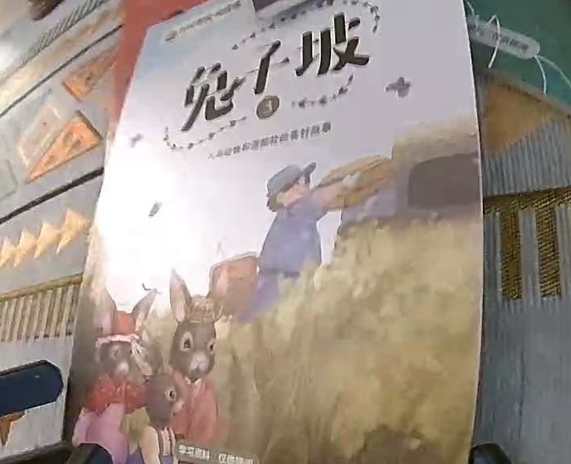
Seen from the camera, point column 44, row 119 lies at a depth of 33.1 centimetres.
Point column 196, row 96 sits 20.9 centimetres from the camera.
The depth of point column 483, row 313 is 12.3 centimetres.
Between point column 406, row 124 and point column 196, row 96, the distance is 10.2 centimetres.
